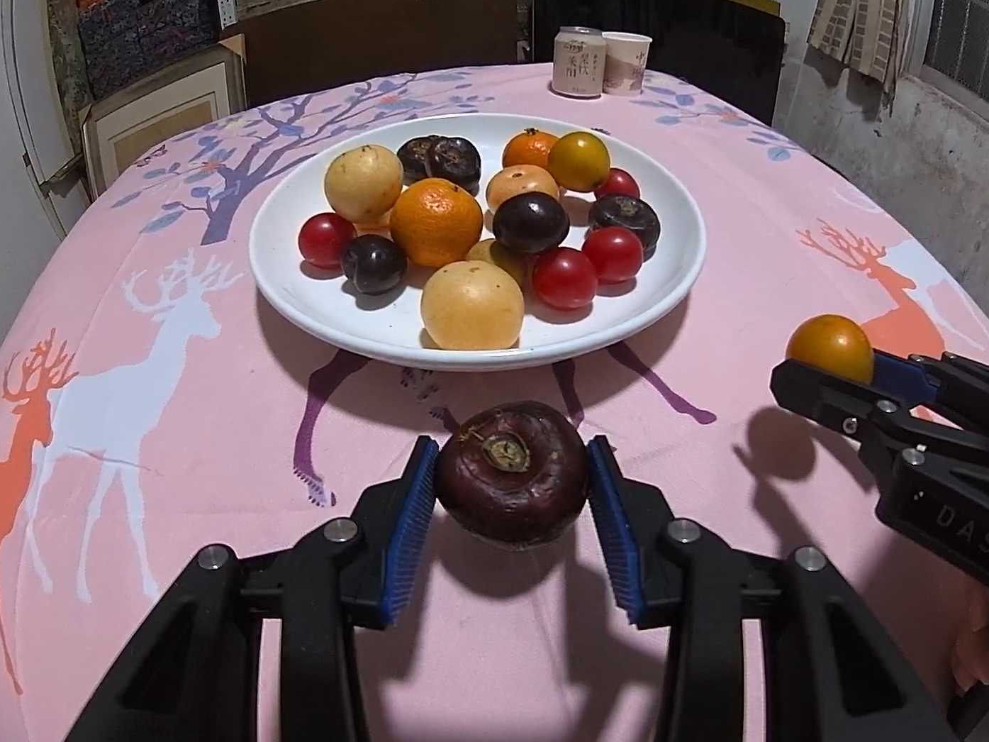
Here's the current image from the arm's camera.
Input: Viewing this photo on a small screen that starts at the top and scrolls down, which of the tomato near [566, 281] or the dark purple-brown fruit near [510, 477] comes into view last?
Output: the dark purple-brown fruit
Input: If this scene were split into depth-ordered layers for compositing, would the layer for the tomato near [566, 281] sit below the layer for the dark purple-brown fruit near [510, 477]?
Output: yes
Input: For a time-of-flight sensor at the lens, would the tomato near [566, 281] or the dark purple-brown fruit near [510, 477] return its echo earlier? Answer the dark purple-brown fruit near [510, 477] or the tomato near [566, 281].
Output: the dark purple-brown fruit
